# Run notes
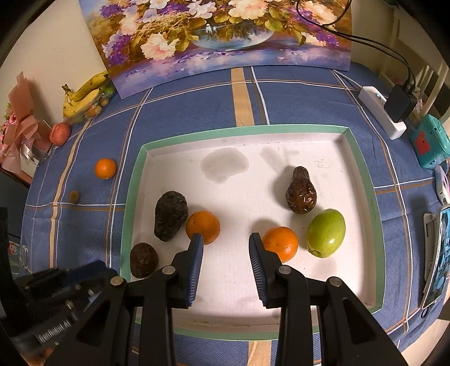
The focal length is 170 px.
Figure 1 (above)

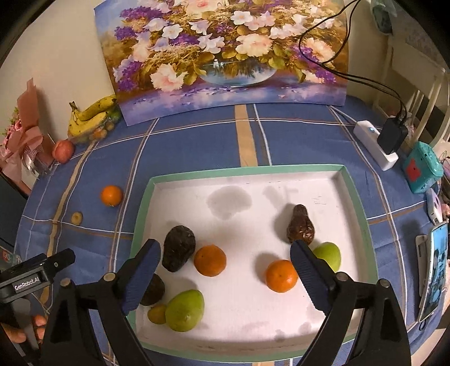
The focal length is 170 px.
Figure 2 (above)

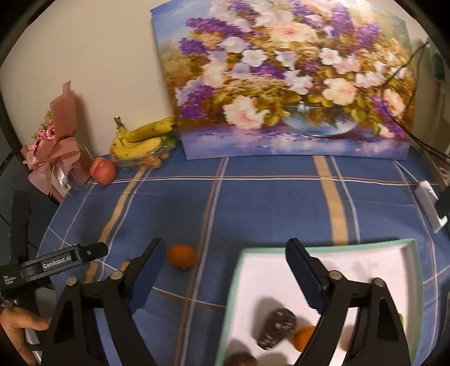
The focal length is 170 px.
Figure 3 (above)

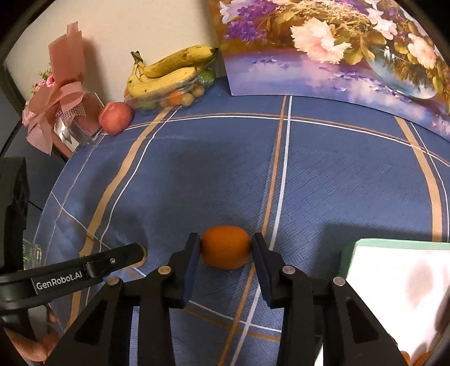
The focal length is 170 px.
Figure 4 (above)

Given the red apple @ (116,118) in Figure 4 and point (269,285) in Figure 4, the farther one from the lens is the red apple @ (116,118) in Figure 4.
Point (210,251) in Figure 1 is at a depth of 7.1 inches.
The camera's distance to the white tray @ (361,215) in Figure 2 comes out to 6.8 inches.
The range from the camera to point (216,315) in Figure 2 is 6.3 inches.
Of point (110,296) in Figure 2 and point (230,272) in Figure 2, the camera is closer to point (110,296) in Figure 2.
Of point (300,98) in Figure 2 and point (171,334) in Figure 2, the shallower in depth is point (171,334) in Figure 2.
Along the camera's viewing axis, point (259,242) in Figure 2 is 7.9 inches out.
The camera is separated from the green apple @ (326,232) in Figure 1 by 5.2 inches.
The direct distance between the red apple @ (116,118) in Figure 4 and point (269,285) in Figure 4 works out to 15.5 inches.
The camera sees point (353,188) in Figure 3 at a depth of 10.0 inches.
